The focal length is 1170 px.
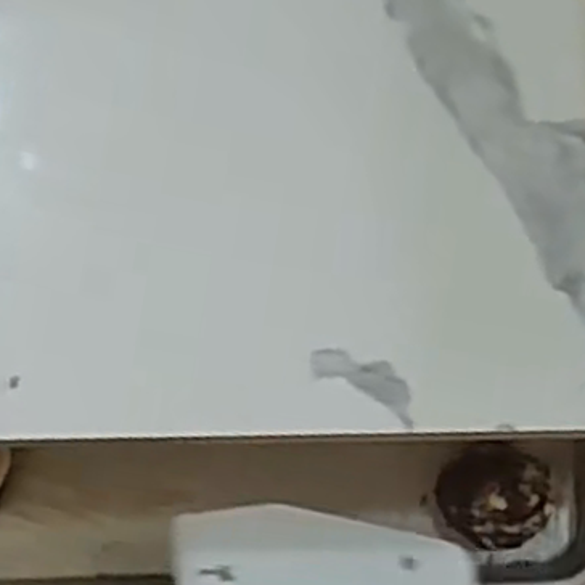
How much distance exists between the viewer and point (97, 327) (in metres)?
0.43

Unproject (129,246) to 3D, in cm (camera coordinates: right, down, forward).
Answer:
(-5.8, -1.6, 43.4)

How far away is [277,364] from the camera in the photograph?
422 mm

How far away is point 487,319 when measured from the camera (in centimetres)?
42.3

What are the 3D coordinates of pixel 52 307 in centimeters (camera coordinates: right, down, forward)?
(-8.5, 0.6, 43.2)

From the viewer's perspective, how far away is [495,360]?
1.377ft

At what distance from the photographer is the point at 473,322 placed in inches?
16.66

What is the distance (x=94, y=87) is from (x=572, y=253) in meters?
0.19

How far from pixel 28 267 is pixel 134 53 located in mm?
88

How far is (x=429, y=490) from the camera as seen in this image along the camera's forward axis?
617 millimetres

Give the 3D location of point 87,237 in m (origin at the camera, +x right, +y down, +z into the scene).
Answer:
(-0.073, -0.020, 0.435)

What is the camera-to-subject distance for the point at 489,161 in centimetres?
43.4

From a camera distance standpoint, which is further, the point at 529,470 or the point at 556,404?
the point at 529,470

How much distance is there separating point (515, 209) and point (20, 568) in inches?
13.83

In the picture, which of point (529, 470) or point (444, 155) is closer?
point (444, 155)

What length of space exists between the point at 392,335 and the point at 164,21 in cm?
14.4

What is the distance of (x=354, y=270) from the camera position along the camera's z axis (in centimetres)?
42.9

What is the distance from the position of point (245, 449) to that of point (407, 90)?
270mm

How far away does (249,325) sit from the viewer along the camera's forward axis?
42.6cm

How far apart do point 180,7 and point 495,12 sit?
0.12m
